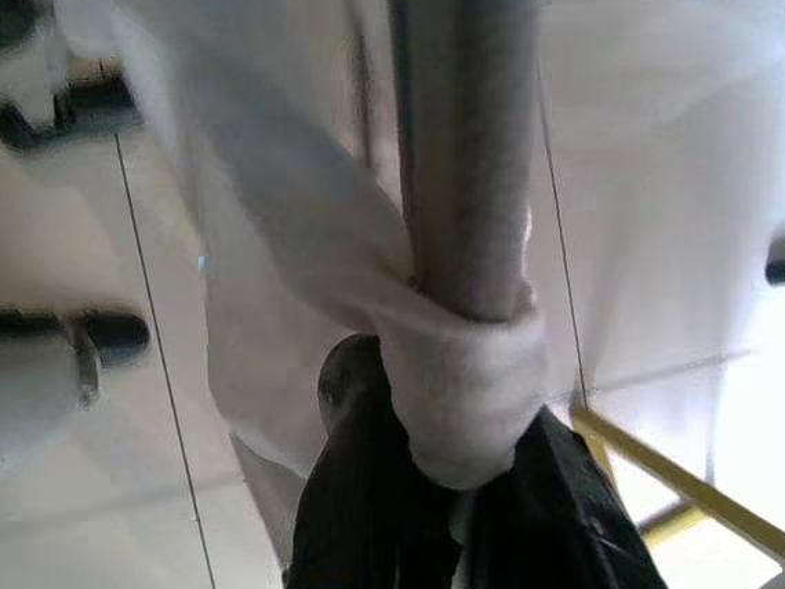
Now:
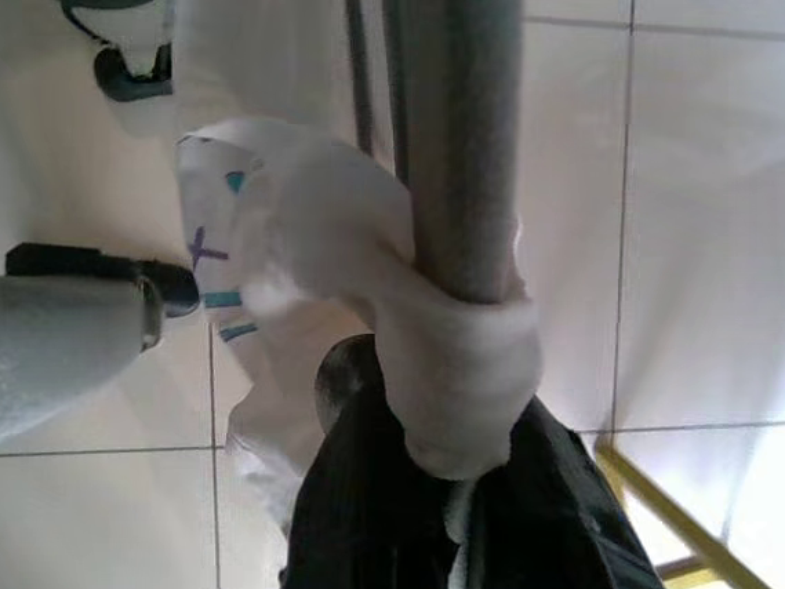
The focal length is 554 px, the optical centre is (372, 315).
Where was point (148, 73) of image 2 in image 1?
[49, 122]
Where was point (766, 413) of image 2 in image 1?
[725, 347]
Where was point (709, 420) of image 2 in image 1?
[674, 364]
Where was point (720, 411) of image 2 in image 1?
[683, 354]
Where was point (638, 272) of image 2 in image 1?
[578, 234]
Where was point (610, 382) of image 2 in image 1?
[572, 346]
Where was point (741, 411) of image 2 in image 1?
[702, 350]
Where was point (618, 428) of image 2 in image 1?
[589, 385]
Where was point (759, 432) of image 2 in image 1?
[723, 367]
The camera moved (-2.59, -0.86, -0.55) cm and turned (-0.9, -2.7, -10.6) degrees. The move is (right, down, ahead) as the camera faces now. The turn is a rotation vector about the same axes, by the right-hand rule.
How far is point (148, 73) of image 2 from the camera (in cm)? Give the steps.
In image 1: (49, 122)
Lens distortion: small
Without the rotation = (49, 122) rotated by (0.9, 2.7, 10.6) degrees = (122, 64)
Parallax in x = 122 - 148 = -26 px
Pixels from centre = 122 - 372 = -250 px
Depth = (focal length * move right - pixels from centre * move ahead) / parallax = (554 * (-2.59) - (-250) * (-0.55)) / (-26) = (-1434.86 - 137.5) / (-26) = -1572.36 / (-26) = 60.5 cm
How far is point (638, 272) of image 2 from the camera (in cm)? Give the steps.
In image 1: (578, 234)
Lens distortion: small
Without the rotation = (578, 234) rotated by (0.9, 2.7, 10.6) degrees = (621, 266)
Parallax in x = 621 - 638 = -17 px
Pixels from centre = 621 - 372 = 249 px
Depth = (focal length * move right - pixels from centre * move ahead) / parallax = (554 * (-2.59) - 249 * (-0.55)) / (-17) = (-1434.86 - (-136.95)) / (-17) = -1297.91 / (-17) = 76.3 cm
